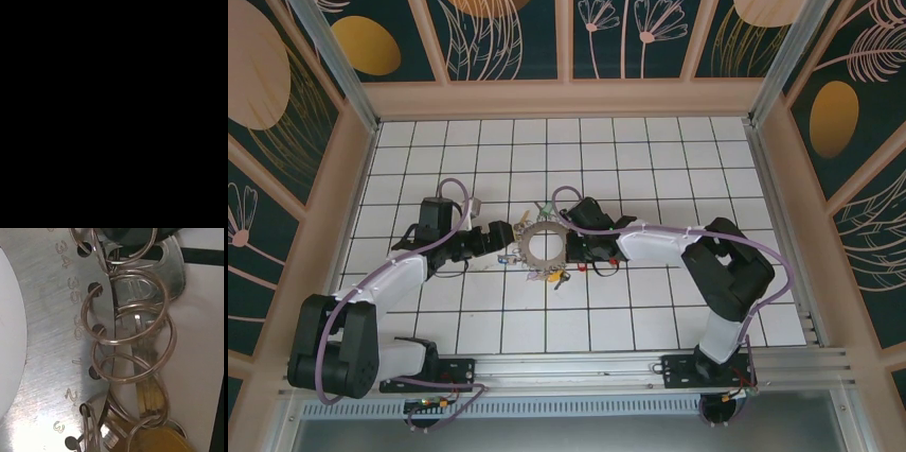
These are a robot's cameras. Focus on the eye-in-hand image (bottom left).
Query: Distance from camera to the point at <45, 360>: does it exceed 4.9 cm? Reply YES or NO.
Result: YES
Query: Need depth of the point at <197, 434> from the camera. (Unit: centimeters)
Result: 9.8 cm
Query: Give me the range from the camera to the brass key at <157, 445>. (Unit: centimeters)
Result: 9.9 cm
